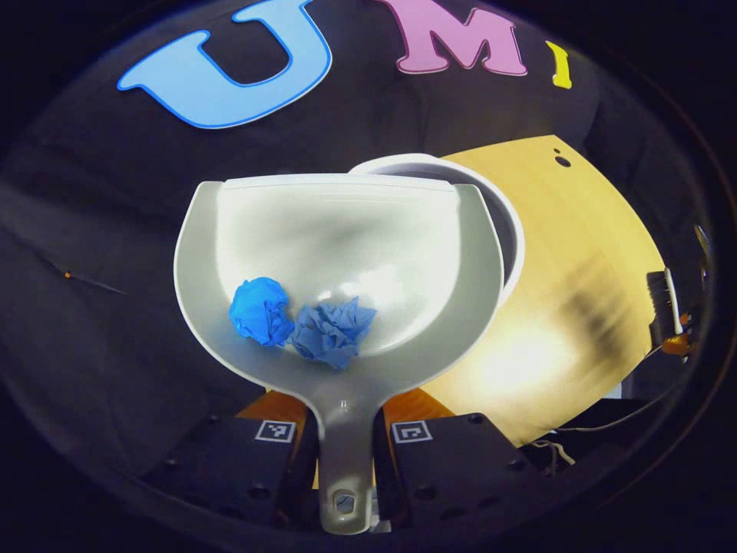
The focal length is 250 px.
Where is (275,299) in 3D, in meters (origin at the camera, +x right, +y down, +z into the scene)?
(-0.058, 0.017, 0.146)

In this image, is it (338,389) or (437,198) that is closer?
(338,389)

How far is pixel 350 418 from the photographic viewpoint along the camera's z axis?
0.099m

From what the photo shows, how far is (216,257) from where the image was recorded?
148mm

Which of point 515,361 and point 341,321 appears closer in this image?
point 341,321

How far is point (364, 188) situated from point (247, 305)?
11.7 cm

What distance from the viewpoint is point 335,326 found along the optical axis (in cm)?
14.7

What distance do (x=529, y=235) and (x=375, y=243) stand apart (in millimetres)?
459

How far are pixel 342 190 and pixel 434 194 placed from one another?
0.068m

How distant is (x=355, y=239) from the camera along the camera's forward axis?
0.169 metres

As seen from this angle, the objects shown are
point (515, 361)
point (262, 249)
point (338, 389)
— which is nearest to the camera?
point (338, 389)

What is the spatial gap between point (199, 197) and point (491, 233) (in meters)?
0.204

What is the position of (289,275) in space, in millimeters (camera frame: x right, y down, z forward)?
(-53, -1, 161)

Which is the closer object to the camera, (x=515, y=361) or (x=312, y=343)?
(x=312, y=343)

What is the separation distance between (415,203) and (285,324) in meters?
0.131

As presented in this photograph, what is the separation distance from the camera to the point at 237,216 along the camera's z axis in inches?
6.08

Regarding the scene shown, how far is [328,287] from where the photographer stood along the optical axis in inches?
6.41

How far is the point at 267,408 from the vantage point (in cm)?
9.1

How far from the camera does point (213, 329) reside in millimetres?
119

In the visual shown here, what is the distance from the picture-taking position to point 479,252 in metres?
0.160

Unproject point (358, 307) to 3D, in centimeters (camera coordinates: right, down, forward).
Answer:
(-0.6, 2.3, 15.7)

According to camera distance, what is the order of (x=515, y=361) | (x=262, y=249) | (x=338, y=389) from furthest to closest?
(x=515, y=361)
(x=262, y=249)
(x=338, y=389)

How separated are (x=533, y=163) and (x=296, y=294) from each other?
74.0cm
